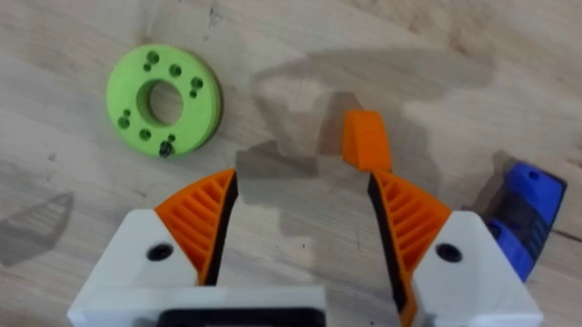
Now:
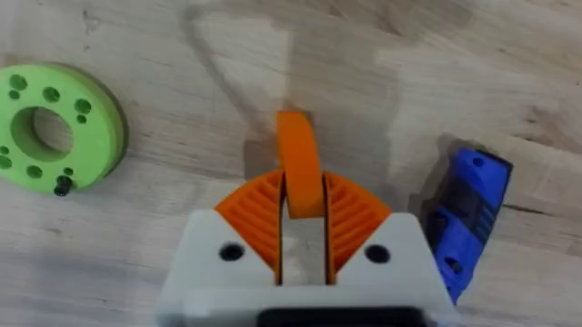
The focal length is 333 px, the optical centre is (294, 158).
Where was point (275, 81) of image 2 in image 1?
[353, 84]
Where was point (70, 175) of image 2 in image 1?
[172, 142]
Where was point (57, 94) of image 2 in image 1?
[179, 71]
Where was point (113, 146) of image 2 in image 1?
[211, 120]
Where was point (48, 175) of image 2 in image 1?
[155, 139]
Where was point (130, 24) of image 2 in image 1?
[244, 23]
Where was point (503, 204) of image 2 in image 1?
[554, 226]
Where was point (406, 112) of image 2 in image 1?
[466, 125]
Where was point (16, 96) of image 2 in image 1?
[148, 69]
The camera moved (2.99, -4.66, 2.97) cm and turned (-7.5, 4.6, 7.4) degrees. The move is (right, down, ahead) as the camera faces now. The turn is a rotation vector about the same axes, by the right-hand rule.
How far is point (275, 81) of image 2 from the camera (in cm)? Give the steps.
In image 1: (353, 84)
Lens distortion: small
Without the rotation = (353, 84) rotated by (7.5, -4.6, -7.4) degrees = (314, 32)
Parallax in y = 32 - 81 = -49 px
Pixels from centre = 32 - 158 = -126 px
Depth = (focal length · move down - pixels from centre · move ahead) / parallax = (333 · (-4.66) - (-126) · 2.97) / (-49) = (-1551.78 - (-374.22)) / (-49) = -1177.56 / (-49) = 24.0 cm
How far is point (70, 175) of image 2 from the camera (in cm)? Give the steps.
In image 1: (172, 142)
Lens distortion: small
Without the rotation = (172, 142) rotated by (7.5, -4.6, -7.4) degrees = (135, 115)
Parallax in x = 135 - 70 = 65 px
Pixels from centre = 135 - 294 = -159 px
Depth = (focal length · move right - pixels from centre · move ahead) / parallax = (333 · 2.99 - (-159) · 2.97) / 65 = (995.67 - (-472.23)) / 65 = 1467.9 / 65 = 22.6 cm
